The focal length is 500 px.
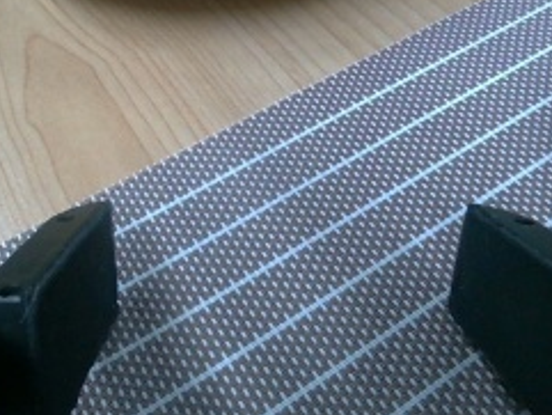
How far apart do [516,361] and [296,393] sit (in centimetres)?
4.0

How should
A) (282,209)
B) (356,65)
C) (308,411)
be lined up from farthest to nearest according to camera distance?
1. (356,65)
2. (282,209)
3. (308,411)

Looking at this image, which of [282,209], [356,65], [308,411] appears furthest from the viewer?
[356,65]

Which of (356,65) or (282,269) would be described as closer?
(282,269)

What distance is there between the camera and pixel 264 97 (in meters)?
0.134

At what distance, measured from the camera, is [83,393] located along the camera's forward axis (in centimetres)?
9.5

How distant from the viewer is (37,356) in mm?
62

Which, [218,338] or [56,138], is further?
[56,138]

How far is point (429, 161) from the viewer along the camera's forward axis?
0.125 meters

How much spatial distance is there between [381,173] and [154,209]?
0.055m

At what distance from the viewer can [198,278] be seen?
10.8 centimetres

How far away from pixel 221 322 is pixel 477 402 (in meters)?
0.052

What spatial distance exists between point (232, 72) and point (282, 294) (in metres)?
0.066

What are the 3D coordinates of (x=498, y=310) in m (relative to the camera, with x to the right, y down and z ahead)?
(0.035, 0.016, 0.081)

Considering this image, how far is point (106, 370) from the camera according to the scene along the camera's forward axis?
0.319 feet

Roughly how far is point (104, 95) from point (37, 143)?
0.022 m

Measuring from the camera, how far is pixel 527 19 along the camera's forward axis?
0.152 metres

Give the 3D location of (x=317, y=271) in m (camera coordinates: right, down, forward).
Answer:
(0.009, 0.014, 0.109)

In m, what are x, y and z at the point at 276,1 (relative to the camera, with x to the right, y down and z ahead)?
(0.000, -0.064, 0.154)

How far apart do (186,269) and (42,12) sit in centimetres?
10.0

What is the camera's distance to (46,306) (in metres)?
0.064

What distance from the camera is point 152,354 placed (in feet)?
0.326

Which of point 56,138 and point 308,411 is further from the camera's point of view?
point 56,138
